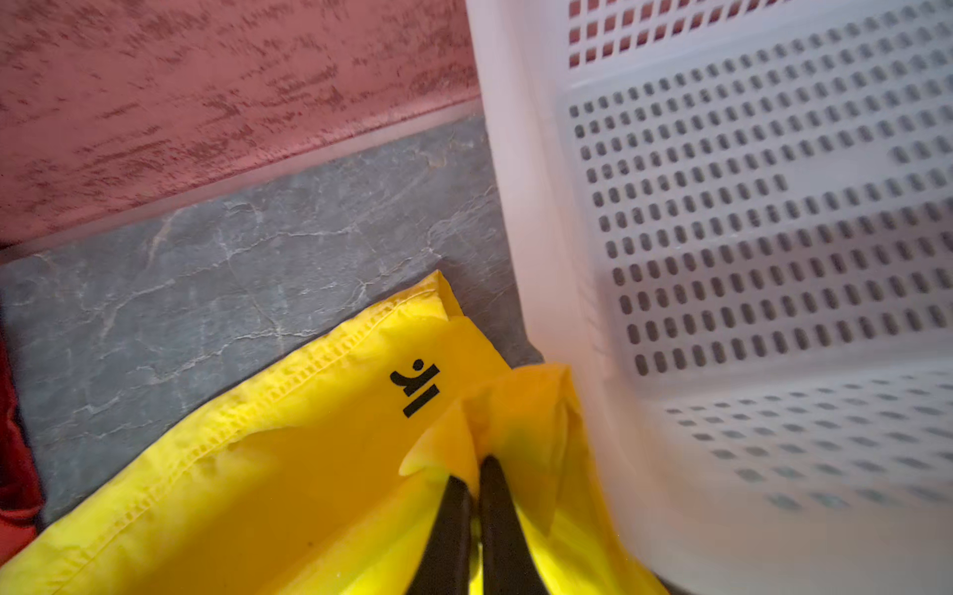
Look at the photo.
sideways and vertical correction to aim the gripper at the white perforated basket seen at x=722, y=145?
=> 0.161 m to the right, then 0.069 m up
How far above or below the gripper's pointing line does the bright yellow fabric shorts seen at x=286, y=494 sit in the in-hand camera?
=> 0.110 m down
Is the bright yellow fabric shorts leftward or rightward of the gripper?
=> left
Please estimate how far the bright yellow fabric shorts lies ahead of the gripper tips along its pointing axis.
=> 0.070 m
Suppose you drive the end effector forward by 0.29 m. Would you still come up short of the white perforated basket?
=> no
